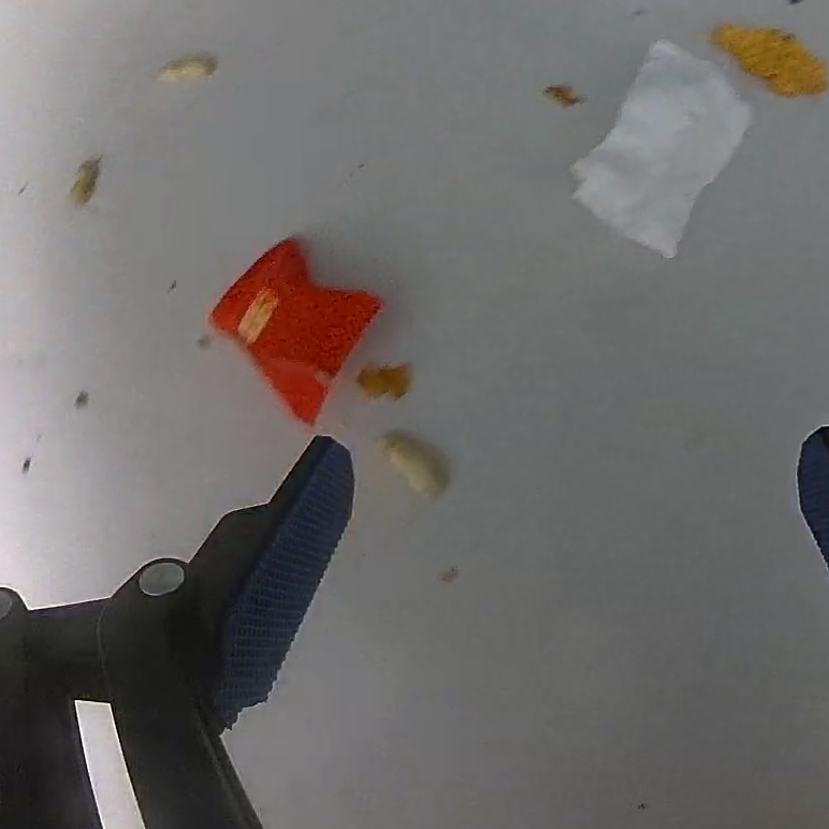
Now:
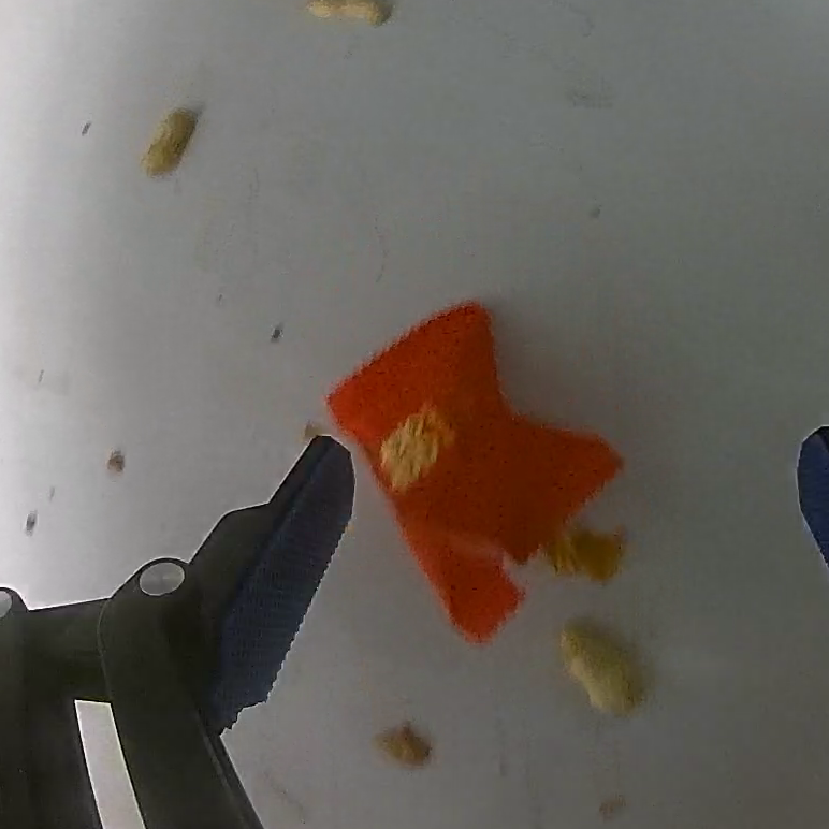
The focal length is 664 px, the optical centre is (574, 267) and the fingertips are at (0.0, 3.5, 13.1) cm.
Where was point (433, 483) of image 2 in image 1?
[269, 331]
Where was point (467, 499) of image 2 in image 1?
[292, 338]
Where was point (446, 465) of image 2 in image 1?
[275, 318]
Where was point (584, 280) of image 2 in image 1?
[359, 209]
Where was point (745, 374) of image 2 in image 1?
[479, 247]
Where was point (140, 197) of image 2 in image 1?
[71, 223]
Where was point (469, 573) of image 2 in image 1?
[298, 384]
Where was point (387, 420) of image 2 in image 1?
[242, 310]
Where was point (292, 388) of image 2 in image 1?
[188, 317]
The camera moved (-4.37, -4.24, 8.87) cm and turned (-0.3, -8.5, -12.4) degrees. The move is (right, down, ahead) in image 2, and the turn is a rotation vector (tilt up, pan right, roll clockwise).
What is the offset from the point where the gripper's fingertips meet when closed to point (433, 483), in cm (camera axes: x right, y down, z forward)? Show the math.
Same point in image 1: (269, 331)
Lens distortion: significant, but it mostly cancels in the depth
With the camera's turn undone = (269, 331) rotated by (0.3, 8.5, 12.4) degrees = (375, 271)
Shift in y = 271 - 483 = -212 px
Pixels from centre = 271 - 267 = 4 px
Depth = (focal length * move down - pixels from centre * move ahead) / shift = (664 * (-4.24) - 4 * 8.87) / (-212) = (-2815.36 - 35.48) / (-212) = -2850.84 / (-212) = 13.4 cm
Right of the camera ~ -3.0 cm
Down from the camera ~ 4.6 cm
From the fingertips = (right, down, depth) - fingertips = (-3.0, 4.6, 13.4) - (0.0, 3.5, 13.1) = (-3.0, 1.1, 0.3) cm
Between the fingers? maybe
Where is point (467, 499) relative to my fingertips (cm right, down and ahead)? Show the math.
Same point in image 1: (292, 338)
Lens distortion: significant, but it mostly cancels in the depth
With the camera's turn undone = (292, 338) rotated by (0.3, 8.5, 12.4) degrees = (394, 282)
Shift in y = 282 - 499 = -217 px
Pixels from centre = 282 - 267 = 15 px
Depth = (focal length * move down - pixels from centre * move ahead) / shift = (664 * (-4.24) - 15 * 8.87) / (-217) = (-2815.36 - 133.05) / (-217) = -2948.41 / (-217) = 13.6 cm
Right of the camera ~ -2.3 cm
Down from the camera ~ 5.0 cm
From the fingertips = (right, down, depth) - fingertips = (-2.3, 5.0, 13.6) - (0.0, 3.5, 13.1) = (-2.3, 1.5, 0.5) cm
Between the fingers? maybe
